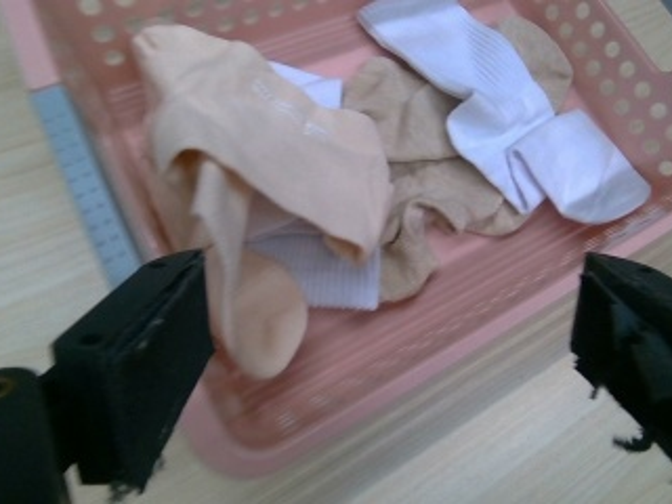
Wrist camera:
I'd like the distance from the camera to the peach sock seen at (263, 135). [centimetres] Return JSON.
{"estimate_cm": 20}
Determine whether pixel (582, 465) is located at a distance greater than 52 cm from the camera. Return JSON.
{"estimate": false}
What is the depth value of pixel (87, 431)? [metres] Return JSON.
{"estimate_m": 0.06}
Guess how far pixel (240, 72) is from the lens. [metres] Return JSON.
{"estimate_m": 0.21}
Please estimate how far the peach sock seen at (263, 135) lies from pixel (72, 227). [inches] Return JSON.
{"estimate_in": 4}
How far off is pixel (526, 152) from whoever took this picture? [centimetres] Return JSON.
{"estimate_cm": 24}
